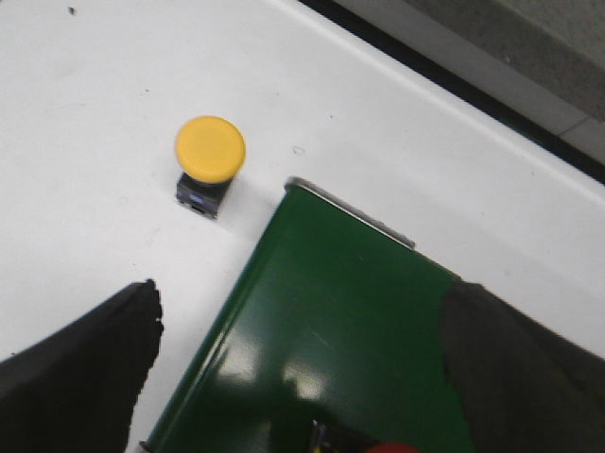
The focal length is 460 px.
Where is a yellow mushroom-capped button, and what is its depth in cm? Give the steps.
Pixel: (211, 146)
Edge pixels: (176, 150), (245, 150)
Span in pixels = 245 - 176 = 69 px
Physical span: about 3.6 cm
Depth = focal length * physical span / span in pixels = 460 * 3.6 / 69 = 24.0 cm
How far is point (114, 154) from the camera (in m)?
0.312
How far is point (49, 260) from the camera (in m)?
0.285
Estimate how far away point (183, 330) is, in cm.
29.0
